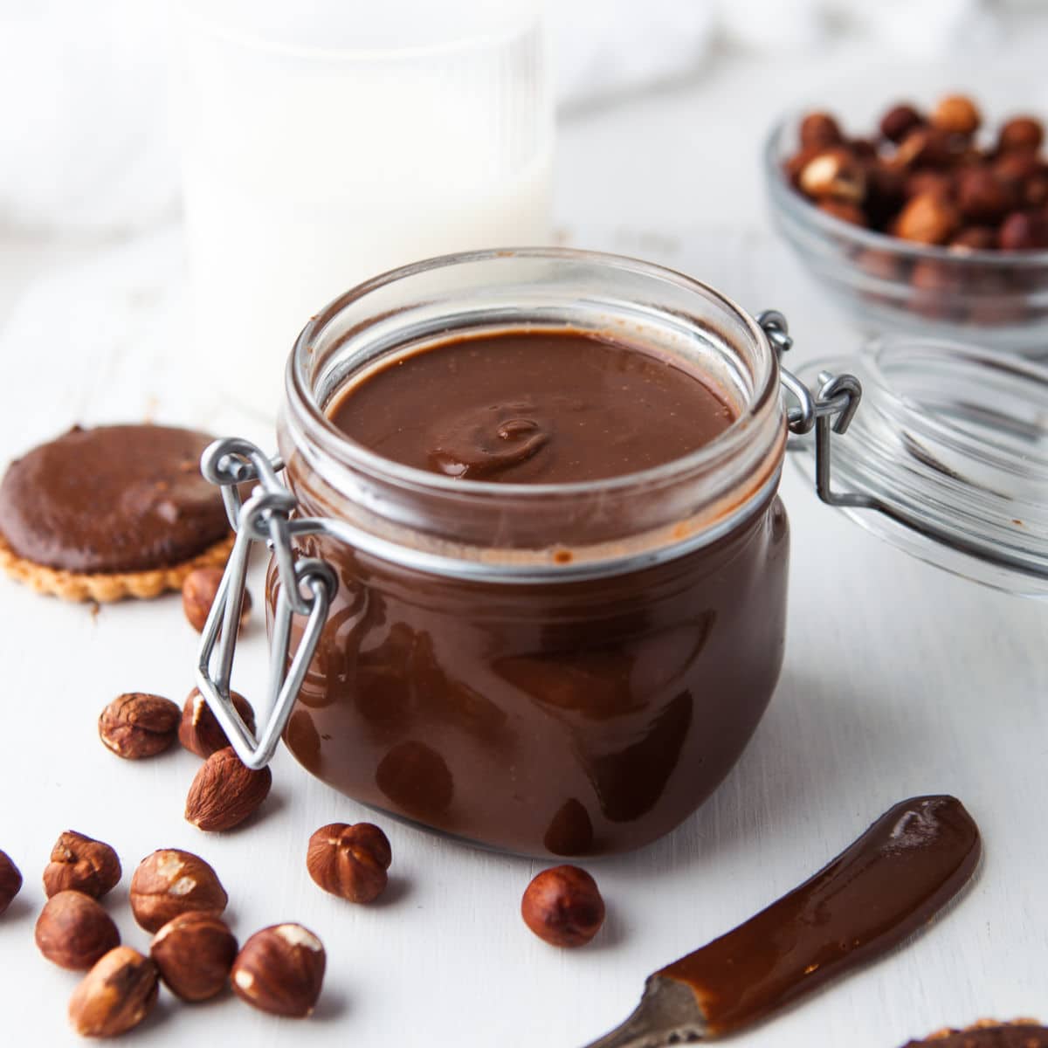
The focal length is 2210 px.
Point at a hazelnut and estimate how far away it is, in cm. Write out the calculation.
Location: (174, 887)
Edges: (131, 894), (220, 882)
Size in the image = √((220 − 131)² + (894 − 882)²) = 90 px
Actual size ≈ 1.6 cm
Depth = focal length × actual size ÷ size in the image = 2210 × 1.6 ÷ 90 = 39.3 cm
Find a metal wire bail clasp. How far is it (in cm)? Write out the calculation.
Location: (290, 597)
Edges: (258, 450), (258, 767)
Size in the image = 767 − 450 = 317 px
Actual size ≈ 5.6 cm
Depth = focal length × actual size ÷ size in the image = 2210 × 5.6 ÷ 317 = 39.0 cm
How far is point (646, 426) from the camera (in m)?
0.405
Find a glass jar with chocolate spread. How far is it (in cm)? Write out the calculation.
Location: (526, 548)
Edges: (494, 842), (557, 255)
Size in the image = √((557 − 494)² + (842 − 255)²) = 590 px
Actual size ≈ 10.5 cm
Depth = focal length × actual size ÷ size in the image = 2210 × 10.5 ÷ 590 = 39.3 cm
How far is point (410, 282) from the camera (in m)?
0.429
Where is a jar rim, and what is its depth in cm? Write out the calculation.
Location: (524, 491)
Edges: (285, 386), (775, 377)
Size in the image = √((775 − 285)² + (386 − 377)²) = 490 px
Actual size ≈ 8.6 cm
Depth = focal length × actual size ÷ size in the image = 2210 × 8.6 ÷ 490 = 38.8 cm
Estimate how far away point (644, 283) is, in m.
0.435
